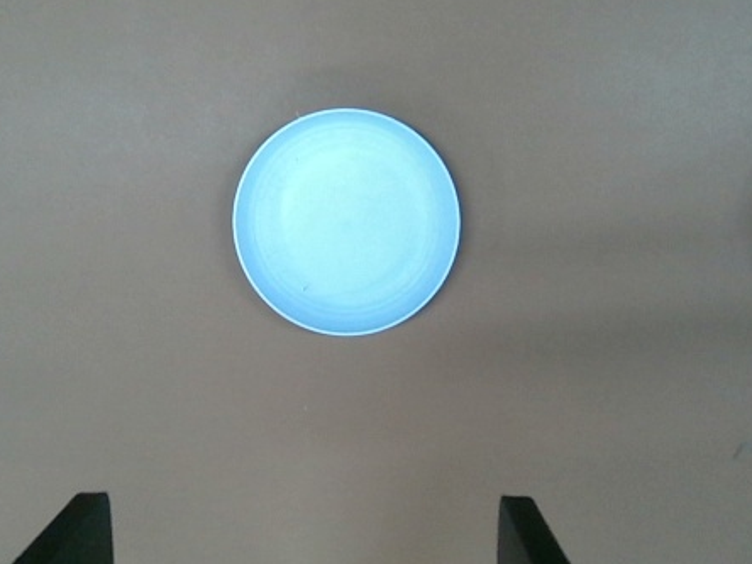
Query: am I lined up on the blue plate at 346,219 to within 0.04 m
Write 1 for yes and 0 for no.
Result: 0
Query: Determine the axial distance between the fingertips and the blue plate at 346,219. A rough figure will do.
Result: About 44 cm along the axis.
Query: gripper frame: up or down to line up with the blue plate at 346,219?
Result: Move the gripper up.
